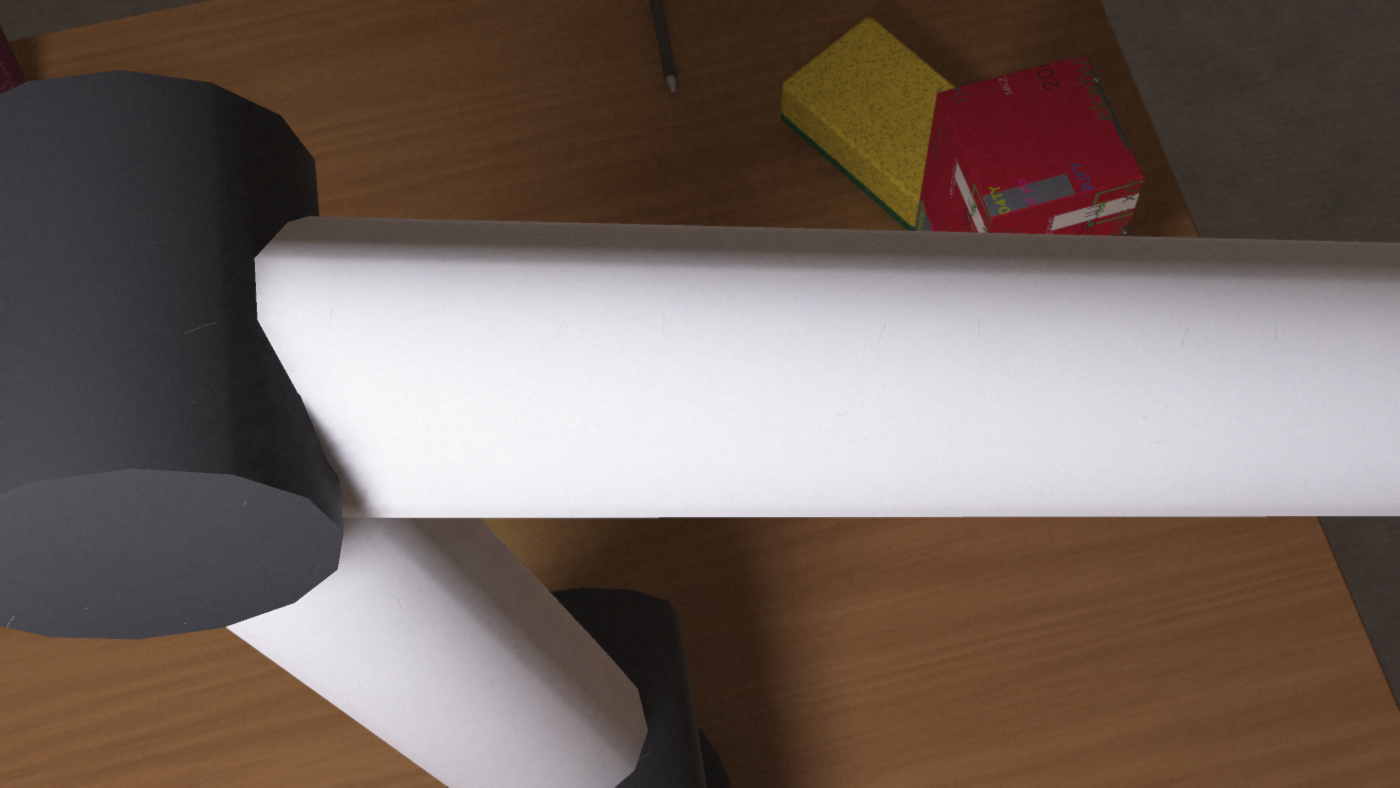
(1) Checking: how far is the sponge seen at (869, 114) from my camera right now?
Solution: 118.5cm
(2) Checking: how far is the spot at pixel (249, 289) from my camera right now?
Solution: 54.5cm
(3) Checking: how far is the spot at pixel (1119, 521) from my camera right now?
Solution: 111.2cm
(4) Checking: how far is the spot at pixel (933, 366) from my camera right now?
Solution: 57.6cm
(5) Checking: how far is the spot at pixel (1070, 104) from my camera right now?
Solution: 99.9cm
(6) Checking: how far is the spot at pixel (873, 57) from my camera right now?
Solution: 120.2cm
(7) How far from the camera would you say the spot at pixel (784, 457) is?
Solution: 57.4cm
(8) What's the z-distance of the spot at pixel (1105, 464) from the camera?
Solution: 59.3cm
